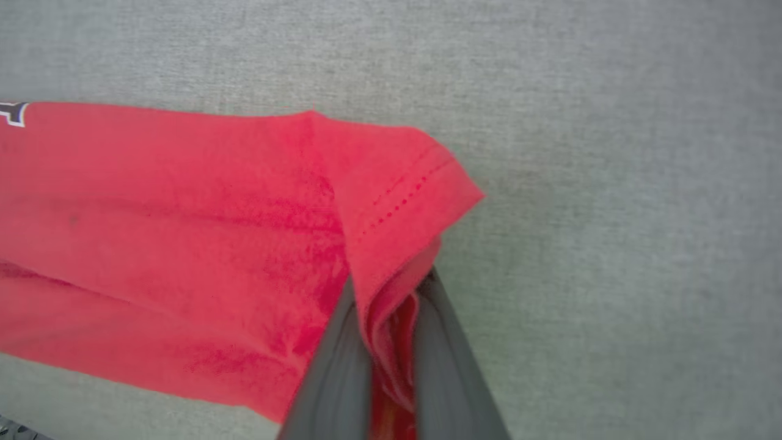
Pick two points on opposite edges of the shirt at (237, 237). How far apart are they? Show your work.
True size ≈ 12.9 cm
Endpoints: (232, 405), (242, 116)
Apparent size = sqrt((242 - 232)^2 + (405 - 116)^2) = 289 px
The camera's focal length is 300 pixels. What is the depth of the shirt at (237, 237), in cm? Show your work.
Distance = focal length * true size / apparent size = 300 * 12.9 / 289 = 13.4 cm
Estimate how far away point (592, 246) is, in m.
0.12
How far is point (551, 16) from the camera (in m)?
0.12
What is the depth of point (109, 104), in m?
0.14
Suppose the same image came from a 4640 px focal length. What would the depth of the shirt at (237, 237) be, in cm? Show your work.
Distance = focal length * true size / apparent size = 4640 * 12.9 / 289 = 207.1 cm
